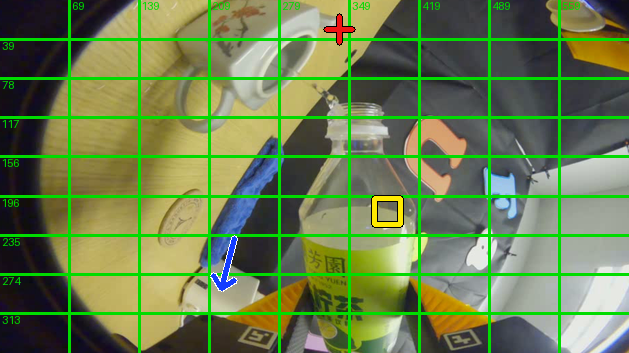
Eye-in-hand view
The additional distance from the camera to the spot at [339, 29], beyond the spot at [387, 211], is 25.2 cm.
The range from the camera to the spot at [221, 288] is 42.5 cm.
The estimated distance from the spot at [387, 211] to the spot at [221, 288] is 51.2 cm.
